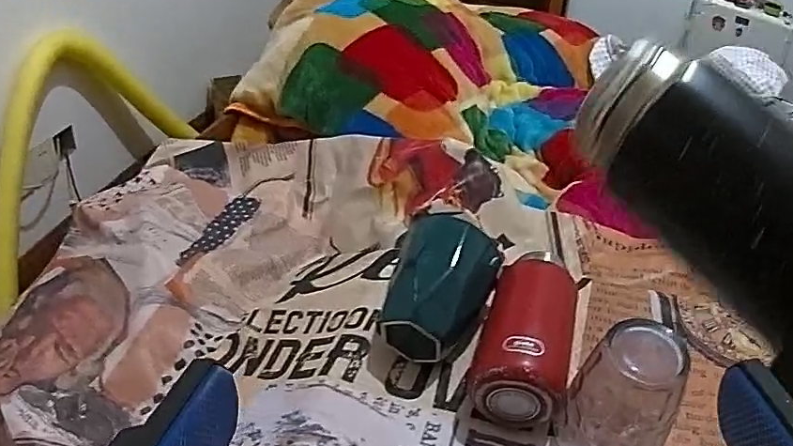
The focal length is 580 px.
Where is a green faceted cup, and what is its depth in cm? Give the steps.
Position in the image: (435, 287)
Endpoints: (414, 362), (465, 216)
Apparent size = √((465 − 414)² + (362 − 216)²) = 155 px
True size ≈ 10.7 cm
Depth = focal length × true size / apparent size = 580 × 10.7 / 155 = 40.0 cm
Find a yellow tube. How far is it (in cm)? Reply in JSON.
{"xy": [14, 147], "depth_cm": 87.6}
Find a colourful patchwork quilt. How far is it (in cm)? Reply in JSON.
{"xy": [421, 67], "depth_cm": 82.1}
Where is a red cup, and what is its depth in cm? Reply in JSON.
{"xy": [520, 353], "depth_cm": 32.8}
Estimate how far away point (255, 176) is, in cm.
71.5
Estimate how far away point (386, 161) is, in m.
0.673
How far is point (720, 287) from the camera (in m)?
0.156
